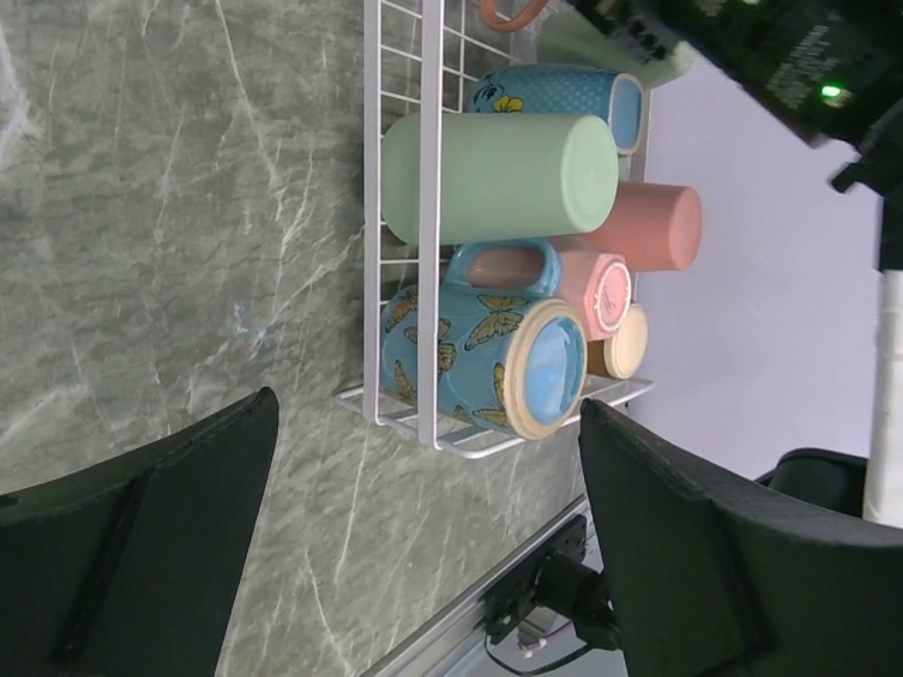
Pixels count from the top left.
Operator: Estimate how far the green cup seen at [494, 177] sits to the left or right of the gripper tips. Report lengths in inches. Roughly is fine. Positive means right.
Robot: +1
Operator: depth of the green cup seen at [494, 177]
Report lengths in inches. Roughly is fine.
Robot: 12
Operator: What's the straight-line gap from fingertip to the blue butterfly cup seen at [466, 346], in inches? Roughly is fine.
Robot: 6
